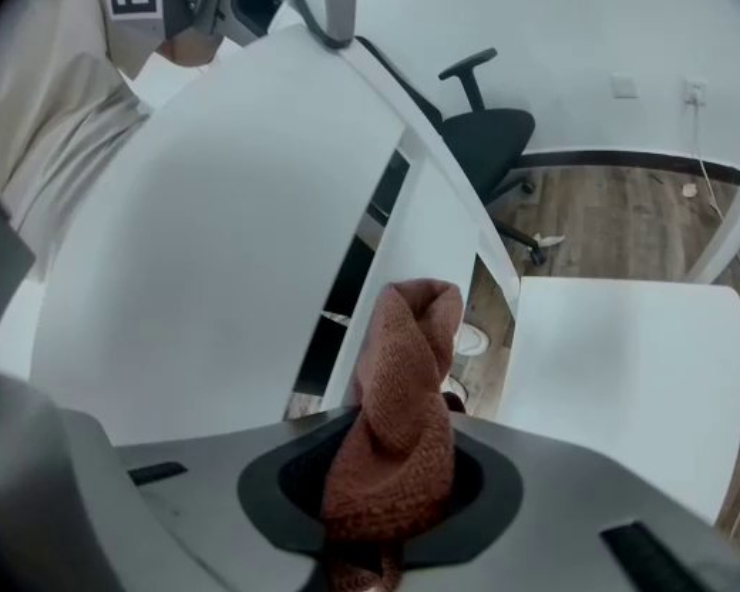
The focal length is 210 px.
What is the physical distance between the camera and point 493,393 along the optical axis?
0.639 m

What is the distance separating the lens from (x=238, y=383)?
78 mm

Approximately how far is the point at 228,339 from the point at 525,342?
1.218 feet

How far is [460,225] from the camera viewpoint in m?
0.176

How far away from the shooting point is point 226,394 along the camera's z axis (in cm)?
7.5

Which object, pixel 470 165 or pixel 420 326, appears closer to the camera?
pixel 420 326

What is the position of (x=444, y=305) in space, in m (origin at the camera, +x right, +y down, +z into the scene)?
(0.044, 0.006, 0.121)

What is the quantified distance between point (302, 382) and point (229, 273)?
40.1 cm

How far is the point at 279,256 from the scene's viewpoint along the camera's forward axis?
0.087m

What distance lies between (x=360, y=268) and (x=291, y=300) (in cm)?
35.6

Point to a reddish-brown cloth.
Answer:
[396,416]

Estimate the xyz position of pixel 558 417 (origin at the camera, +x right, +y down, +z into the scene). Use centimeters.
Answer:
(26.2, 17.5, 21.1)

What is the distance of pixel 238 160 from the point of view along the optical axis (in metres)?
0.073

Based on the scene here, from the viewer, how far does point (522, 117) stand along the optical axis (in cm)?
40.2

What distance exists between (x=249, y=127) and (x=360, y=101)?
0.071m

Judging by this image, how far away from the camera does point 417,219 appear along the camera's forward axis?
141 mm

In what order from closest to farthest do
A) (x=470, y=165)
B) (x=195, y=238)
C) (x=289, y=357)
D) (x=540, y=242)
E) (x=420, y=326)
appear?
(x=195, y=238) → (x=289, y=357) → (x=420, y=326) → (x=470, y=165) → (x=540, y=242)
